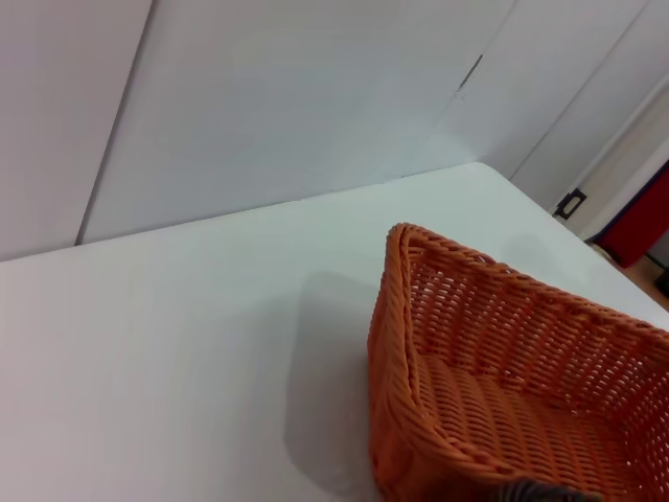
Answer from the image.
[request] What distance is the point at column 59, row 288 from the camera at?
[1] 0.193 meters [2] 0.752 meters [3] 0.381 meters [4] 1.484 meters
[reply] [3] 0.381 meters
[request] Quick one: depth of the point at column 512, row 298?
[1] 0.917 meters [2] 0.237 meters [3] 0.467 meters
[reply] [3] 0.467 meters
[request] What is the distance between the camera and the point at column 336, row 325?
[1] 1.554 meters [2] 0.471 meters [3] 0.855 meters
[reply] [2] 0.471 meters
[request] The point at column 665, row 176 is how far from the camera?
[1] 3.449 meters [2] 2.207 meters
[reply] [2] 2.207 meters
[request] Of the two, the point at column 591, row 482 and the point at column 652, row 82, which is closest to the camera?
[1] the point at column 652, row 82 [2] the point at column 591, row 482
[reply] [2] the point at column 591, row 482
[request] What depth does the camera see the point at column 249, row 85 at?
[1] 0.411 meters [2] 0.732 meters
[reply] [1] 0.411 meters
[request] Length of the straight line joining the point at column 652, row 82 and the point at column 665, row 176?
[1] 0.597 meters [2] 1.206 meters [3] 0.296 meters
[reply] [2] 1.206 meters
[request] Tell me how far it is between the point at column 591, row 482 and the point at column 59, row 288.
[1] 0.235 meters [2] 0.145 meters [3] 0.090 meters [4] 0.380 meters
[reply] [4] 0.380 meters
